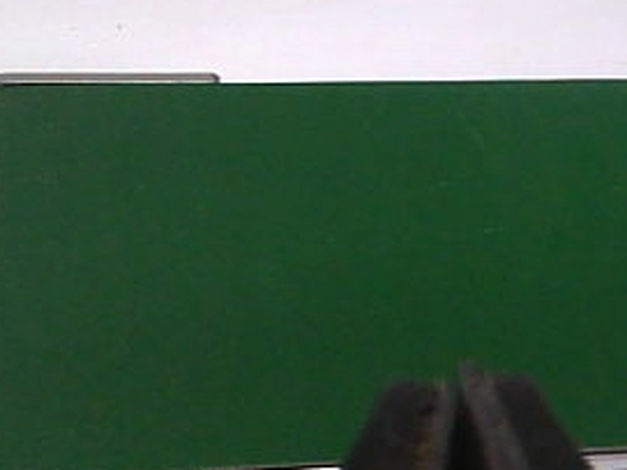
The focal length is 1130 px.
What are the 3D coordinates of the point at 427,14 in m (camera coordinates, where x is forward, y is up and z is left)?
(0.533, 0.104, -0.054)

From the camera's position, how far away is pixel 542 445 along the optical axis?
0.309 feet

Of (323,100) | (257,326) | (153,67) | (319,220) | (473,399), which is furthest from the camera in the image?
(153,67)

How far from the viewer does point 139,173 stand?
0.37m

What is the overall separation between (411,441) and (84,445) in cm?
22.6

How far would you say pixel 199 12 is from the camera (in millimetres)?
531

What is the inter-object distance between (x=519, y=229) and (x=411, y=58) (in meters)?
0.17

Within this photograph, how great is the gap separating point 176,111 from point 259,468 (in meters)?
0.14

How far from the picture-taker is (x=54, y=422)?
1.028 feet

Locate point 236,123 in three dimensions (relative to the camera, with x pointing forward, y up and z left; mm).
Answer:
(388, 38, 26)

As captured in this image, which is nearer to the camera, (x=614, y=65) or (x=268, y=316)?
(x=268, y=316)

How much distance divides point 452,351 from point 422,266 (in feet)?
0.11

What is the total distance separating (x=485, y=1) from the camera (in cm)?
54.0

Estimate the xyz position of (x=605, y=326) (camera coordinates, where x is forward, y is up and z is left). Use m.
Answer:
(0.332, -0.027, -0.087)

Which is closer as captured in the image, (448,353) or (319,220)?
(448,353)

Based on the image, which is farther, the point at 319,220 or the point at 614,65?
the point at 614,65

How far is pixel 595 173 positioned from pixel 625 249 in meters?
0.03

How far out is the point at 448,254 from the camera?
35.1 centimetres

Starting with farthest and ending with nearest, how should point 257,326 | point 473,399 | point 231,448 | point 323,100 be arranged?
point 323,100, point 257,326, point 231,448, point 473,399

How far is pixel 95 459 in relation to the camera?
0.31 metres

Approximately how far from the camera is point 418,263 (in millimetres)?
349

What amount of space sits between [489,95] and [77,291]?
156mm

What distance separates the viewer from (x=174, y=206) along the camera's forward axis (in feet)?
1.20
